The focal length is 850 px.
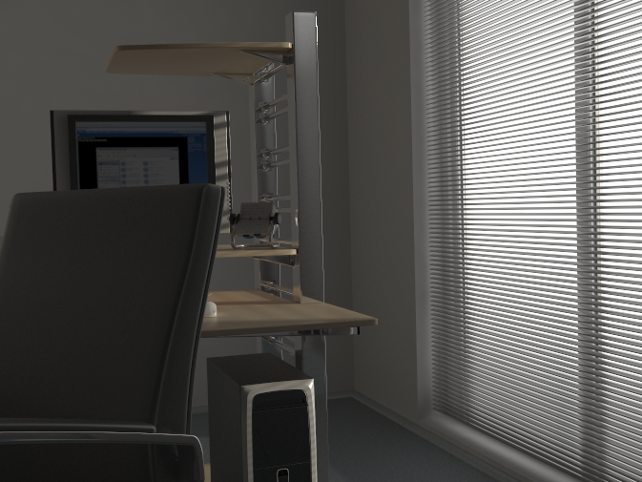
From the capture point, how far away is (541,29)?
10.0ft

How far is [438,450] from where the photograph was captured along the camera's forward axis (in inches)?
136

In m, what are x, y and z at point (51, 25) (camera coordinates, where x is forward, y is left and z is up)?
(3.98, 1.25, 1.00)

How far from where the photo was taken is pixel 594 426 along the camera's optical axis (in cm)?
266

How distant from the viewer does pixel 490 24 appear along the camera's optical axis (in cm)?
321

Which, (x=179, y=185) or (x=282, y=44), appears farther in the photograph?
(x=282, y=44)

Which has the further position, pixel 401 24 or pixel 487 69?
pixel 401 24

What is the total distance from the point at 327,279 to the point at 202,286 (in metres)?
3.21

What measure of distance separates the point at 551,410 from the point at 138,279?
200cm

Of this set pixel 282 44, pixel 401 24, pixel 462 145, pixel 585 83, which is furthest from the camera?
pixel 401 24

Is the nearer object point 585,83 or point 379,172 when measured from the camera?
point 585,83

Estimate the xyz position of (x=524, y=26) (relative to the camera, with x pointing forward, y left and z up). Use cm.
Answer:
(298, -72, 76)

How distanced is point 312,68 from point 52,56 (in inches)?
79.3

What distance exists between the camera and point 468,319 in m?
3.39

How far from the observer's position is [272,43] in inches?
94.0

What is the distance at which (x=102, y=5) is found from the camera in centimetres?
405

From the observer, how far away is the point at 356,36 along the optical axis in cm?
429

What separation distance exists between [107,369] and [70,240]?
0.86 feet

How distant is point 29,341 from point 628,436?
182 cm

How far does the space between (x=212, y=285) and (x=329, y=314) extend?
2.16 m

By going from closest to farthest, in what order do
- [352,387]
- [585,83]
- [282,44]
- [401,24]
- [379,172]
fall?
[282,44], [585,83], [401,24], [379,172], [352,387]

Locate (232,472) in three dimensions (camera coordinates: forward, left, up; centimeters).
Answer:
(228, 24, -63)

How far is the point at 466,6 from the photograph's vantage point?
11.0ft
